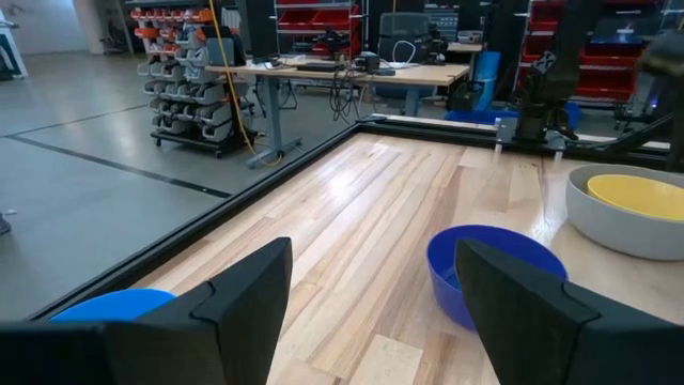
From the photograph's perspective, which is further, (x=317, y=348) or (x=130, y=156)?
(x=130, y=156)

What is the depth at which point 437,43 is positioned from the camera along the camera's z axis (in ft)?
8.955

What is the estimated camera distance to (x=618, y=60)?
11.177 ft

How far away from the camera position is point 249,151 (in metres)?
3.041

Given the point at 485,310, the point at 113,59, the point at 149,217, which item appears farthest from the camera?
the point at 113,59

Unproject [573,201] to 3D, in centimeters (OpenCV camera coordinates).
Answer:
(28.2, 0.7, 42.4)

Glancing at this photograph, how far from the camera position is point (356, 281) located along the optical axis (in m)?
0.356

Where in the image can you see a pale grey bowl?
(626, 218)

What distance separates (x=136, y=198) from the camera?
7.255 ft

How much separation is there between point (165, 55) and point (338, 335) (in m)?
3.220

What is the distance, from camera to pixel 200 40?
2579 millimetres

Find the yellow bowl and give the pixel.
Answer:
(641, 197)

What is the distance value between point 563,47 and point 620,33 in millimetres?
3853

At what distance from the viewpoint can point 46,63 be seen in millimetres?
5416

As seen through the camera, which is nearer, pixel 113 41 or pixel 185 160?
pixel 185 160

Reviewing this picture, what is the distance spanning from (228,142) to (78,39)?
441.5 centimetres

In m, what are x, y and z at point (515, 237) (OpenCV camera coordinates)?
(0.171, 0.042, 0.345)

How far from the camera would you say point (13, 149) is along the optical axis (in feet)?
9.884

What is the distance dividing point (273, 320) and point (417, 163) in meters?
0.592
